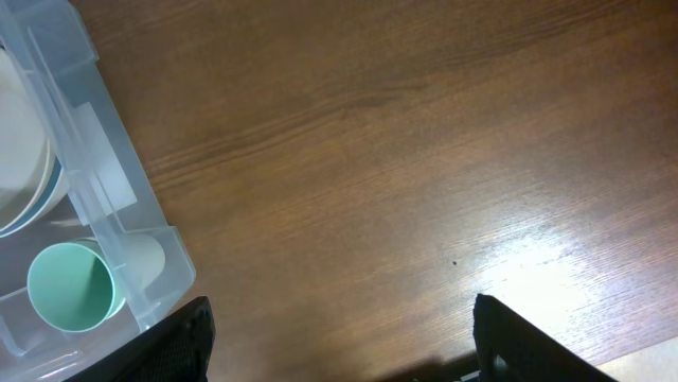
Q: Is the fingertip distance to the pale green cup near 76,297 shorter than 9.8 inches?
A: Nope.
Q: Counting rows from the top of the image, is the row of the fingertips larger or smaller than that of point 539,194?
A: Larger.
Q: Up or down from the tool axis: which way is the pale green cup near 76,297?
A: down
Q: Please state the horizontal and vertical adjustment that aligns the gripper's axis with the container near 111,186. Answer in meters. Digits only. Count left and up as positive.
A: [+0.257, -0.086]
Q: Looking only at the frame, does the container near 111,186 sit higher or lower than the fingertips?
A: Higher.
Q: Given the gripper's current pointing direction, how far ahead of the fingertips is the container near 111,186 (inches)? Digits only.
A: 11.1
